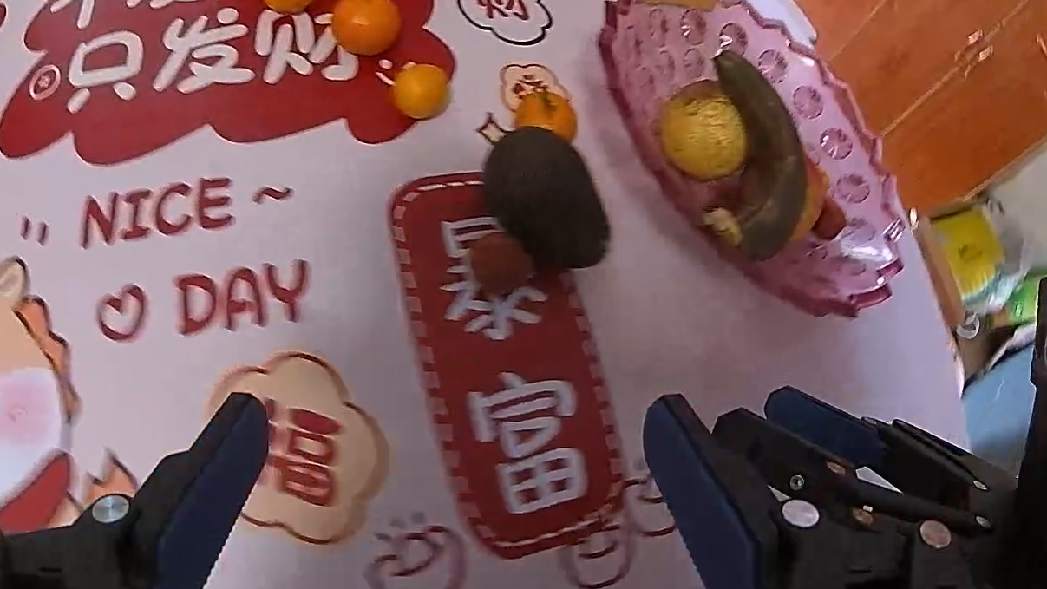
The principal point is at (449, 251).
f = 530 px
Question: in camera coordinates (x right, y down, z forward), what is the position of the dark overripe banana? use cm.
Answer: (18.7, -6.1, 27.1)

Question: With axes x right, y down, z forward, give the vector in cm that goes from the camera to the dark avocado.
Answer: (4.7, -2.5, 26.2)

